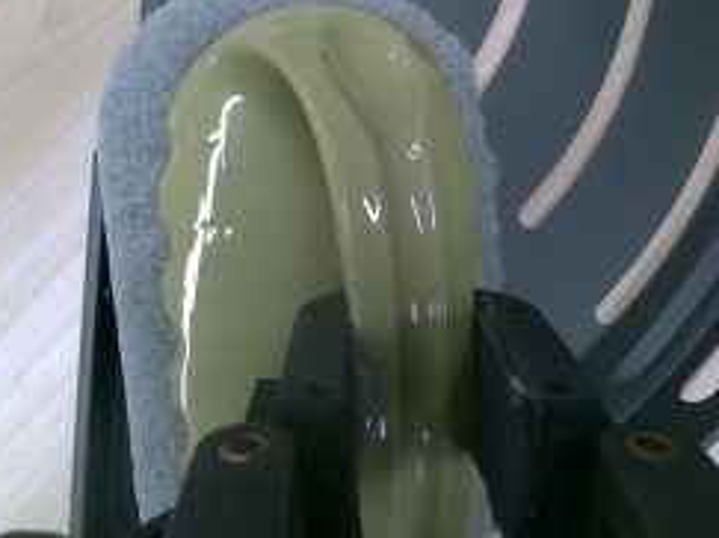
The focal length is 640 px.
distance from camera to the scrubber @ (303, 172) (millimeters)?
107 millimeters
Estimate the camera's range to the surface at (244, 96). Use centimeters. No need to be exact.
10 centimeters
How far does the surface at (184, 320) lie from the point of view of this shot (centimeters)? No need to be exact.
12 centimeters
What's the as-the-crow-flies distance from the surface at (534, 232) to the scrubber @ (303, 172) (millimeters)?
115 millimeters
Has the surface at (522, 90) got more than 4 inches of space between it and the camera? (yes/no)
yes
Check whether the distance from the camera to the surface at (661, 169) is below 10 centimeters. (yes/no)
no
